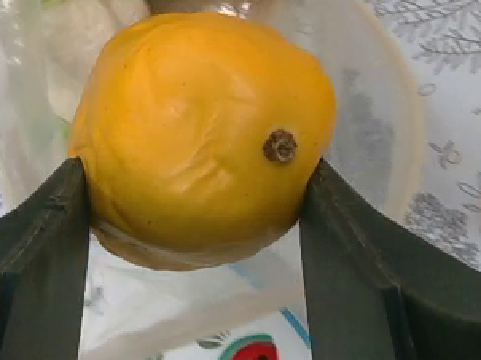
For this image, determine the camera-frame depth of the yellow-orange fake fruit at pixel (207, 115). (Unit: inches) Roughly 4.8 in.
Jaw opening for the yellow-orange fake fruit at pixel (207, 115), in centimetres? Roughly 5.1 cm.
